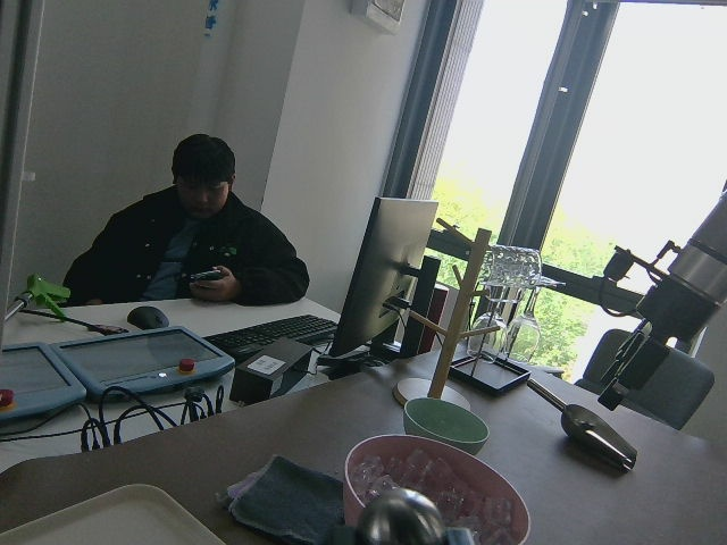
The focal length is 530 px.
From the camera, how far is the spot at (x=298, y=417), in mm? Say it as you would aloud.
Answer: eight hundred twenty-one millimetres
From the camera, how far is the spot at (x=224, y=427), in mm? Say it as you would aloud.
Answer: seven hundred forty millimetres
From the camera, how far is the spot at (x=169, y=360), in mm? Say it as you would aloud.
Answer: one thousand fifty-seven millimetres
